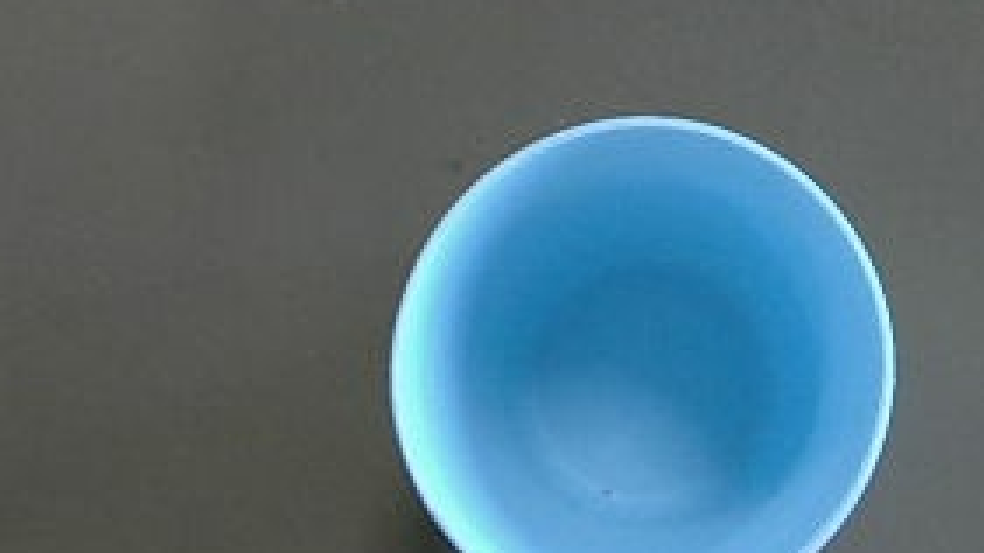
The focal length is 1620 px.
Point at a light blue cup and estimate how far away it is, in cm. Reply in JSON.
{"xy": [642, 369], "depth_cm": 32.8}
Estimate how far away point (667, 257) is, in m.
0.324
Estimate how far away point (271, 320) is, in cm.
33.0
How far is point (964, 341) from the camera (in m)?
0.331
